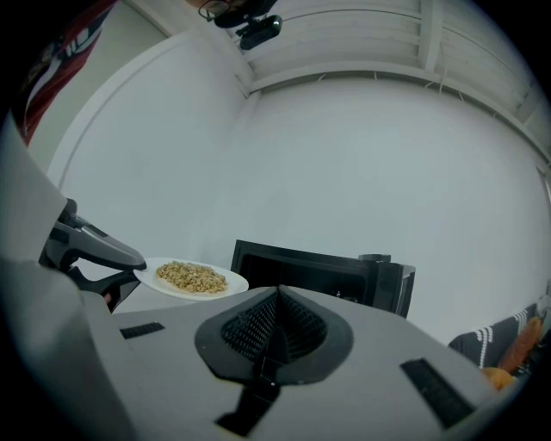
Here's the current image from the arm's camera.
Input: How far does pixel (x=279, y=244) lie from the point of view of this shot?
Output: 75.2 centimeters
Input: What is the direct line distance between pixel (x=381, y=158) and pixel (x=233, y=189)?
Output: 106.0 centimeters
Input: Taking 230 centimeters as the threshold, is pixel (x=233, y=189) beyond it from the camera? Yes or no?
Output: No
